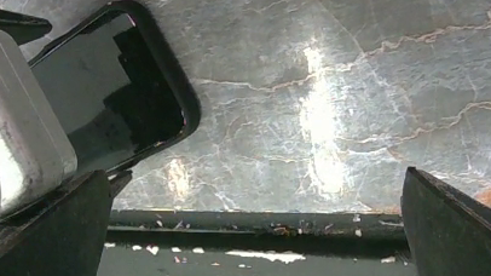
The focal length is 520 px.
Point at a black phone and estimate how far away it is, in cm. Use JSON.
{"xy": [111, 80], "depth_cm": 26.4}
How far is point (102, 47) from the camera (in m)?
0.261
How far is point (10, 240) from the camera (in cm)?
9.5
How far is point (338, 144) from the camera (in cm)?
23.8
